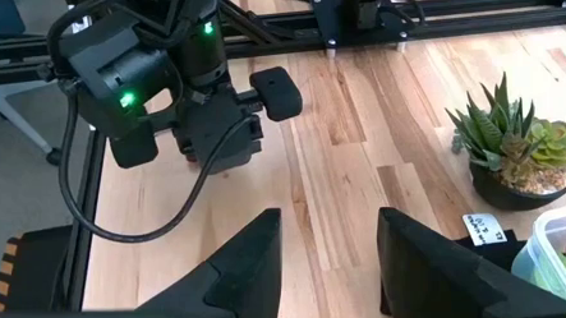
<question>The point at 47,136 vs the point at 63,272: is the first one farther from the camera? Return a boolean.</question>
<answer>true</answer>
<question>How far is the point at 502,203 away from the point at 182,261?</question>
<answer>The distance is about 0.331 metres.</answer>
<question>Depth reading at the point at 564,41?</question>
<answer>I'd say 0.619 metres.</answer>
